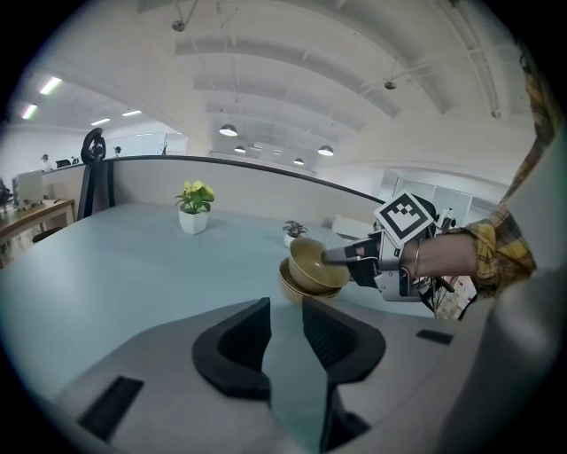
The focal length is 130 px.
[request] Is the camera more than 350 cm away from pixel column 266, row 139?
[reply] Yep.
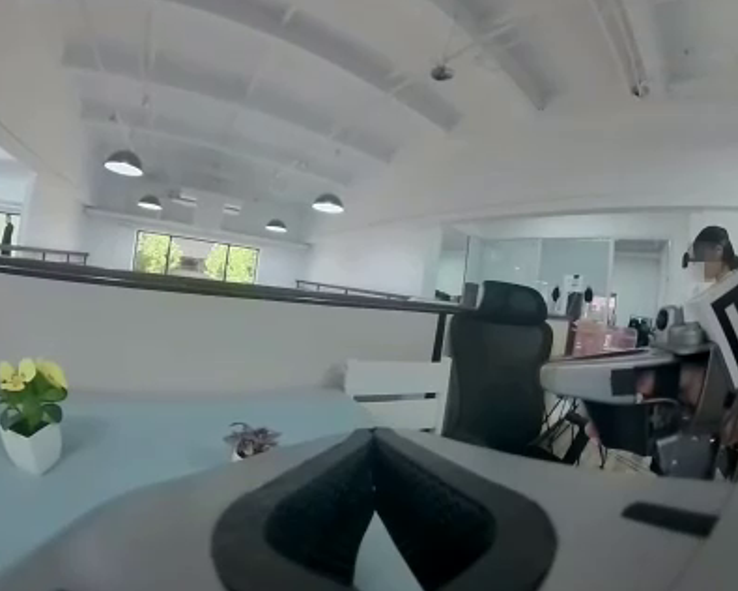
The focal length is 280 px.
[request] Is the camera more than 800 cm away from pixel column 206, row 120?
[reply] Nope.
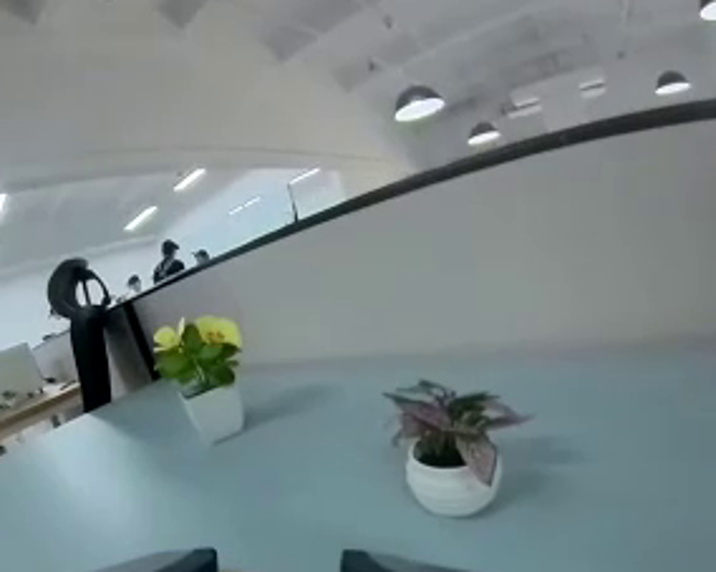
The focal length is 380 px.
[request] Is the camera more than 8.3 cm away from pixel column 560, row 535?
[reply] Yep.
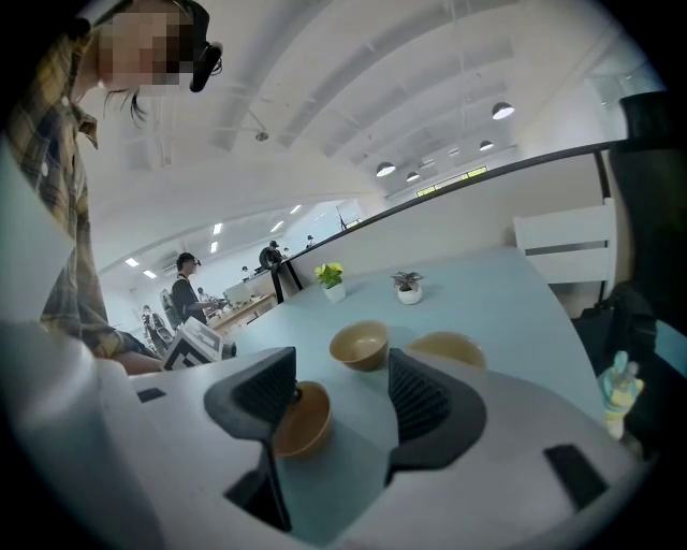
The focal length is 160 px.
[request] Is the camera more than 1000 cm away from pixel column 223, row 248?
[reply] Nope.
